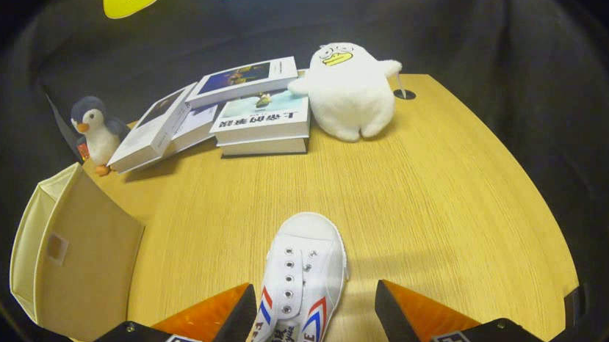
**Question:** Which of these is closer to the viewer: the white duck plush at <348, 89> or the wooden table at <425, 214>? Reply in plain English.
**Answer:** Closer: the wooden table

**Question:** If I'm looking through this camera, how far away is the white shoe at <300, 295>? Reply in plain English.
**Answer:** Roughly 19.4 centimeters from the viewpoint.

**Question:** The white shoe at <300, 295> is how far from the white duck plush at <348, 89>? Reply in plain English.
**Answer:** Roughly 32.4 centimeters.

